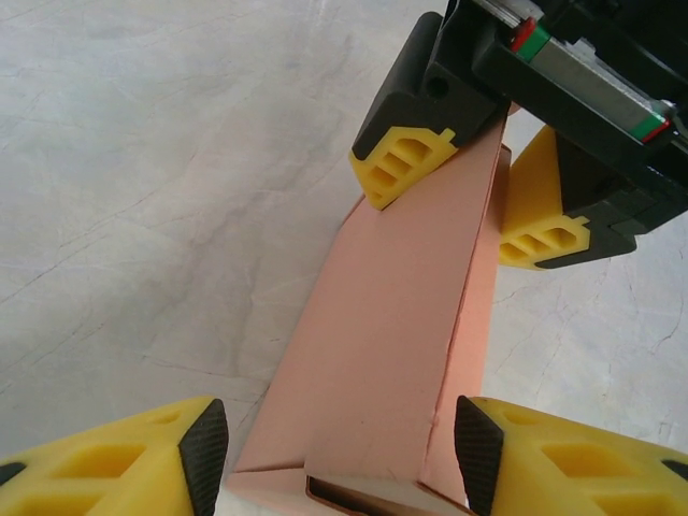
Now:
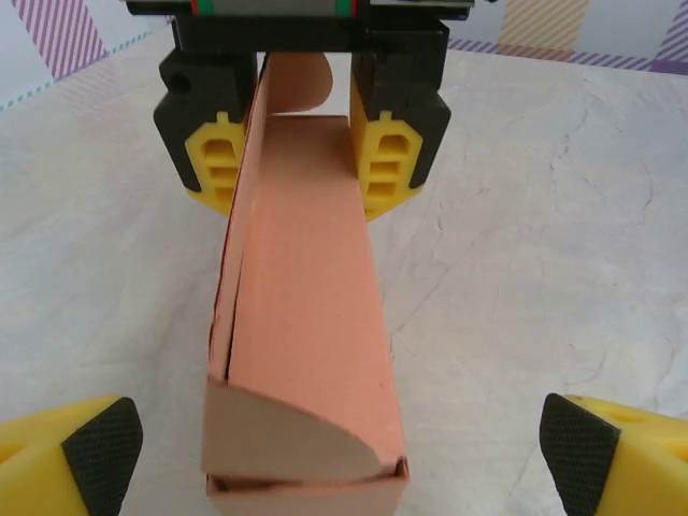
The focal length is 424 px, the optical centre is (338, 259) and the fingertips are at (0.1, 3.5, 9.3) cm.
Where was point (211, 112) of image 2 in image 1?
[440, 124]
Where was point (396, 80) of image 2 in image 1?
[623, 208]
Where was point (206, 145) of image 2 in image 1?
[407, 140]
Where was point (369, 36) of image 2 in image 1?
[640, 167]
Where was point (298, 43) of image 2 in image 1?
[575, 133]
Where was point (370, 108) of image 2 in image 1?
[575, 208]
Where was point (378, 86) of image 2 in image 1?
[604, 203]
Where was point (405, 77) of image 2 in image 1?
[632, 211]
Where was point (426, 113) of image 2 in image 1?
[613, 238]
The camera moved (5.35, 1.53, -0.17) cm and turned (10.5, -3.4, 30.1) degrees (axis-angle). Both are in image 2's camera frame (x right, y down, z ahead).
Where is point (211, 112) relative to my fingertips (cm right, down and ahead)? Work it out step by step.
Match in image 1: (440, 124)
Lens distortion: small
Corrected for the turn = (440, 124) rotated by (-10.5, 3.4, -30.1) degrees = (401, 164)
Disparity in x = 401 − 211 = 190 px
Pixels from centre = 401 − 338 = 63 px
Depth = (focal length × move right − pixels from centre × move ahead) / disparity = (424 × 5.35 − 63 × (-0.17)) / 190 = (2268.4 − (-10.71)) / 190 = 2279.11 / 190 = 12.0 cm
Right of the camera = (x − centre x) × depth / focal length = (211 − 338) × 12.0 / 424 = -3.6 cm
Down from the camera = (y − centre y) × depth / focal length = (112 − 259) × 12.0 / 424 = -4.2 cm
From the fingertips = (right, down, depth) − fingertips = (-3.6, -4.2, 12.0) − (0.1, 3.5, 9.3) = (-3.7, -7.7, 2.7) cm
Between the fingers? no
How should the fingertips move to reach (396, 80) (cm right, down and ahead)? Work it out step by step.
Match in image 1: (623, 208)
Lens distortion: small
Corrected for the turn = (623, 208) rotated by (-10.5, 3.4, -30.1) degrees = (603, 139)
Disparity in x = 603 − 396 = 207 px
Pixels from centre = 603 − 338 = 265 px
Depth = (focal length × move right − pixels from centre × move ahead) / disparity = (424 × 5.35 − 265 × (-0.17)) / 207 = (2268.4 − (-45.05)) / 207 = 2313.45 / 207 = 11.2 cm
Right of the camera = (x − centre x) × depth / focal length = (396 − 338) × 11.2 / 424 = 1.5 cm
Down from the camera = (y − centre y) × depth / focal length = (80 − 259) × 11.2 / 424 = -4.7 cm
From the fingertips = (right, down, depth) − fingertips = (1.5, -4.7, 11.2) − (0.1, 3.5, 9.3) = (1.4, -8.2, 1.9) cm
Between the fingers? no
